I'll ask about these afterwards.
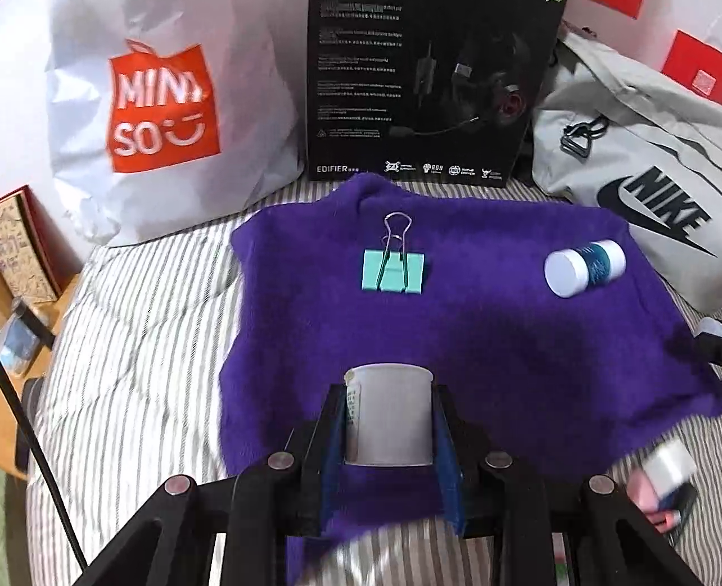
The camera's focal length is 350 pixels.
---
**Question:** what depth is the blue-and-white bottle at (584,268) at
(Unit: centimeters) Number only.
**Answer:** 22.1

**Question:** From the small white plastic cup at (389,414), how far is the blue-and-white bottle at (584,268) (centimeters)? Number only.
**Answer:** 20.9

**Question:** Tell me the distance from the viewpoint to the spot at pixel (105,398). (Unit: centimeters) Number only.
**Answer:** 18.6

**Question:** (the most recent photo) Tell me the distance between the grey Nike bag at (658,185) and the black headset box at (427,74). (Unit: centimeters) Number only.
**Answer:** 24.1

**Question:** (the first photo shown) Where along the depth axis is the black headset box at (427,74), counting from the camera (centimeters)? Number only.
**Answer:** 24.2

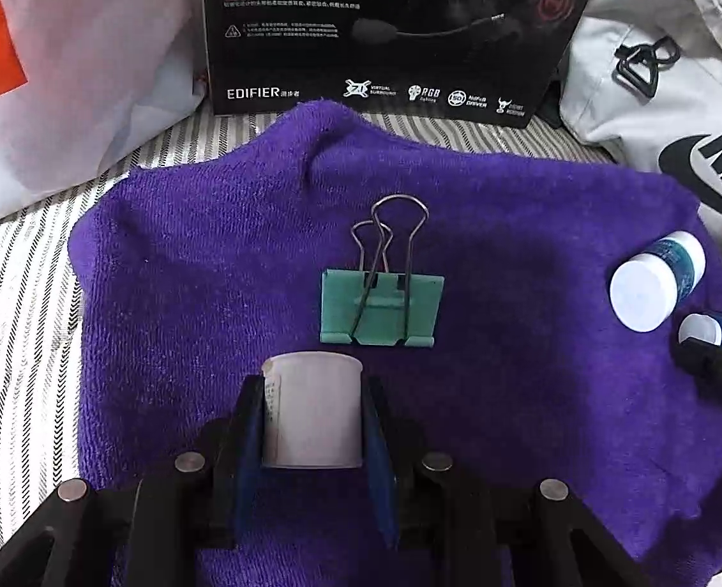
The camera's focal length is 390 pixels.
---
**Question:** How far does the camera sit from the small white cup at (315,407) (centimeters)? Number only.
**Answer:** 9.9

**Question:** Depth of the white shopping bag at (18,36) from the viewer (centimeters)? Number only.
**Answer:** 6.4

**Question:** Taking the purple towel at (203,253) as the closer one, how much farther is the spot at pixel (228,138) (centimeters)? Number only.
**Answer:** 5.9

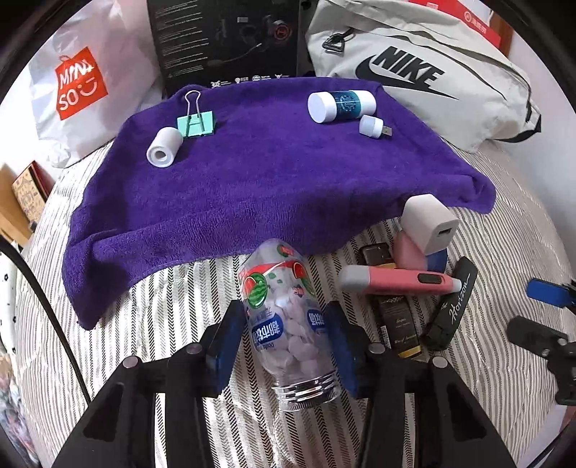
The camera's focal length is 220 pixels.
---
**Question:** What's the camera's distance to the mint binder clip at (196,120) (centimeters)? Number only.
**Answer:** 19.3

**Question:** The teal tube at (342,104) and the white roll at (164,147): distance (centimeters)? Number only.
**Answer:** 18.2

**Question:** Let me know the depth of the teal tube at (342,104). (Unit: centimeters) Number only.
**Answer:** 19.1

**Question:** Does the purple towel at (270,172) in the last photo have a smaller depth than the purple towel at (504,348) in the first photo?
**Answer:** yes

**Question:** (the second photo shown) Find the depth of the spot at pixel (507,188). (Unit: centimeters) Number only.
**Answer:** 16.6

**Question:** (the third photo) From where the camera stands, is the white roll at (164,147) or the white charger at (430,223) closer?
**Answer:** white charger

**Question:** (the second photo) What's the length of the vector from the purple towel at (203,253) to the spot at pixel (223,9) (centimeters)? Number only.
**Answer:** 11.9

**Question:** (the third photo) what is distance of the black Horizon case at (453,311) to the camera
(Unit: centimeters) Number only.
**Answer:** 11.1

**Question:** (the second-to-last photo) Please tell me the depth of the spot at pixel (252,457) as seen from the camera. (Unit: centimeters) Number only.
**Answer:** 8.3

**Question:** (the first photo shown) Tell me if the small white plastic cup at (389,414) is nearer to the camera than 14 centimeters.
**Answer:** yes

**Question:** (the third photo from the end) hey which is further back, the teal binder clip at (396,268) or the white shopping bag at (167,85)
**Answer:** teal binder clip

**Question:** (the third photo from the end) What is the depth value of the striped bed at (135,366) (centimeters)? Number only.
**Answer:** 20.3

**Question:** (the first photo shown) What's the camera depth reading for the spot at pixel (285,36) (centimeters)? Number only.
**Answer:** 21.5

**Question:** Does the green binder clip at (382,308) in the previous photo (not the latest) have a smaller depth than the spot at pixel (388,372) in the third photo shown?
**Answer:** no

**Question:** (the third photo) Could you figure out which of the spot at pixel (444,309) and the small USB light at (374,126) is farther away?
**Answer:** small USB light at (374,126)

